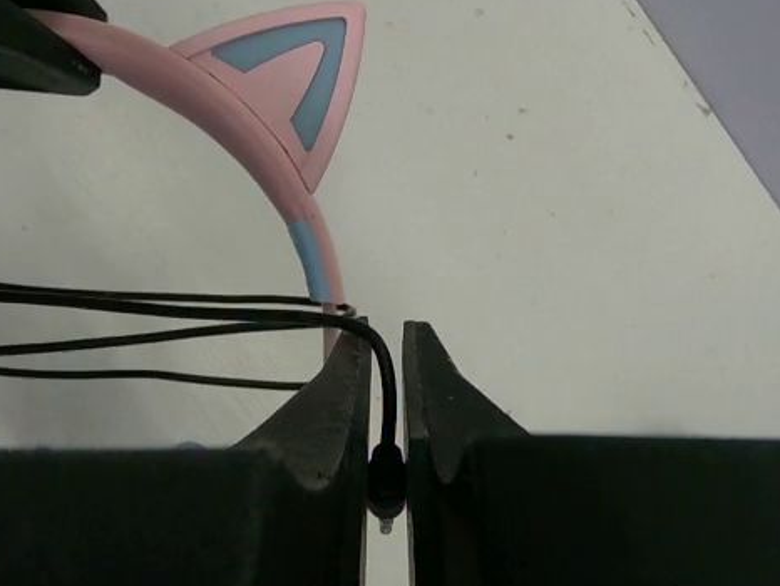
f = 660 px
Query: tcp to the pink cat-ear headband at (266,81) along the approach axis, how far
Use cm. Digits only.
Result: 6.5
Query: How far are the pincers' tips from the cat ear at (292,59)? Use cm. Digits only.
Result: 7.8
Query: Measure the sideways offset of the pink cat-ear headband at (266,81) from the jaws. Use cm. Digits only. Use signs: + is right.
Result: -3.1
